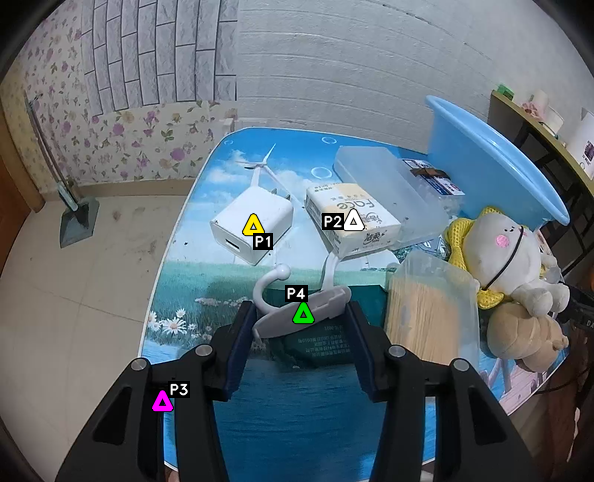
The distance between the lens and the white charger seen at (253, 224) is 5 inches.
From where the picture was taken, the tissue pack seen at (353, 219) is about 6 inches away.
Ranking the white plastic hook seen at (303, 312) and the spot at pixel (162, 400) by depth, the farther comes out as the white plastic hook seen at (303, 312).
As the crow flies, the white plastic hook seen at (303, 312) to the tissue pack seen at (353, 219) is 3 inches.
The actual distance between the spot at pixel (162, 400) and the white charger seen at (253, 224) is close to 4 inches.
